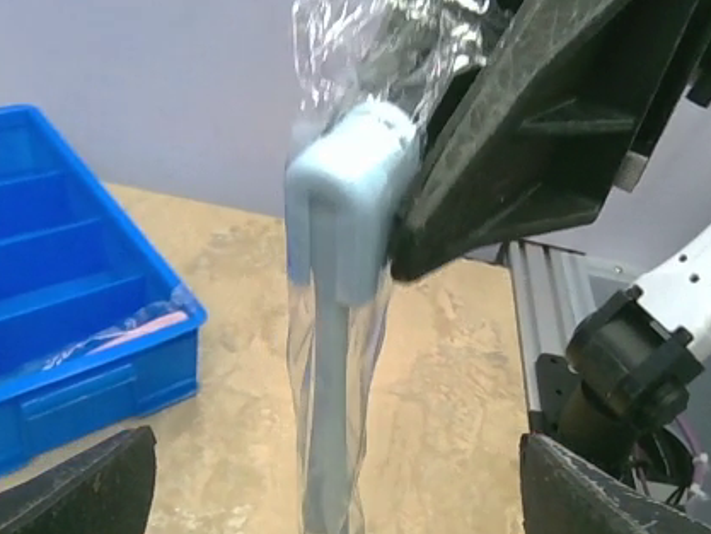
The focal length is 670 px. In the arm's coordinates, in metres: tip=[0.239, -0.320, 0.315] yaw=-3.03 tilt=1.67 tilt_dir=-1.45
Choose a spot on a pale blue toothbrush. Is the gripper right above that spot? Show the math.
Pale blue toothbrush: pixel (335, 267)
Going straight down, the gripper lands at: (333, 449)
Error right in the picture ≈ -0.006 m
Error up in the picture ≈ -0.007 m (measured in the arm's xy plane; from this camera angle, the point appears above the landing spot)
Picture right, in the arm's axes = (cos(yaw), sin(yaw)) = (cos(-3.03), sin(-3.03)) = (-0.994, -0.111)
Picture up, in the arm's axes = (-sin(yaw), cos(yaw)) = (0.111, -0.994)
Move = error right × picture right + error up × picture up = -0.006 × (-0.994, -0.111) + (-0.007) × (0.111, -0.994) = (0.005, 0.008) m
New position = tip + move = (0.239, -0.320) + (0.005, 0.008) = (0.244, -0.312) m
Distance to move = √(0.005² + 0.008²) = 0.009 m
Lined up (within 0.02 m)? 0.009 < 0.02, so yes
